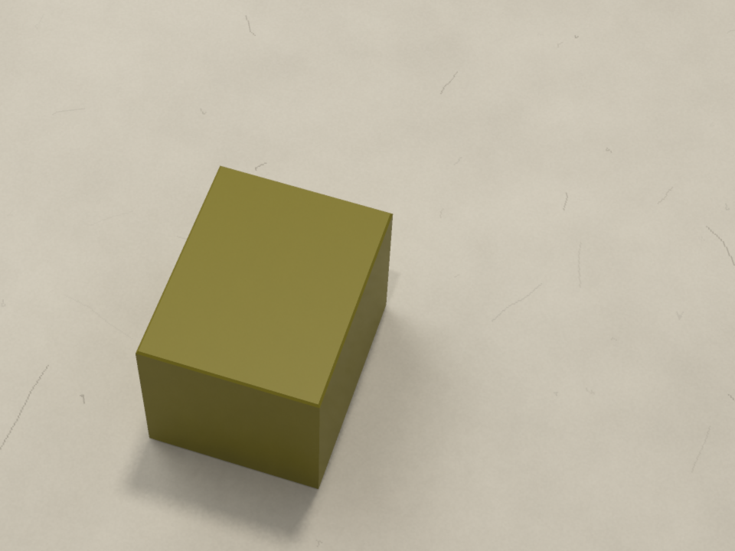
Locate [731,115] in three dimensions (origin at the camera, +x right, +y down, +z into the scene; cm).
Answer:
(10.7, -4.7, 51.2)

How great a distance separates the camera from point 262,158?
499 mm

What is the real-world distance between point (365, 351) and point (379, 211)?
42mm

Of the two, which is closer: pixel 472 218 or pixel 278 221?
pixel 278 221

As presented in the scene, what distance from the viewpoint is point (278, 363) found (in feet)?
1.35

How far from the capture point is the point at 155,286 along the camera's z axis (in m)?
0.47

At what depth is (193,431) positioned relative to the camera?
0.44 m

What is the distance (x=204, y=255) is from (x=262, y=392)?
0.132 feet

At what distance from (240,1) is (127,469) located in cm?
15.9

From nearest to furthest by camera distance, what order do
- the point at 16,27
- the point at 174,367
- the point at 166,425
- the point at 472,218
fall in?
the point at 174,367
the point at 166,425
the point at 472,218
the point at 16,27

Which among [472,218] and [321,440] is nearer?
[321,440]

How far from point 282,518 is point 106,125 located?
13.4 centimetres

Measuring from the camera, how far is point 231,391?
0.41 m

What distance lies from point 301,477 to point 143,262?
0.263ft

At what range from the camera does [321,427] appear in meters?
0.42

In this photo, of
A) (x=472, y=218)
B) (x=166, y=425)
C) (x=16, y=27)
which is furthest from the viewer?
(x=16, y=27)

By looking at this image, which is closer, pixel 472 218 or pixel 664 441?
pixel 664 441

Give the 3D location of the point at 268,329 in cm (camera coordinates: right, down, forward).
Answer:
(-2.4, 1.3, 41.7)

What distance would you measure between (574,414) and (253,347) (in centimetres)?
9.4

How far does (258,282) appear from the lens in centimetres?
42.3

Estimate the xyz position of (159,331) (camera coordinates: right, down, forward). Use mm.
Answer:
(-49, 13, 415)

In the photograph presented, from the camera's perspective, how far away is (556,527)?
0.44 m

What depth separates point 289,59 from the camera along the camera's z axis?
51.8 centimetres
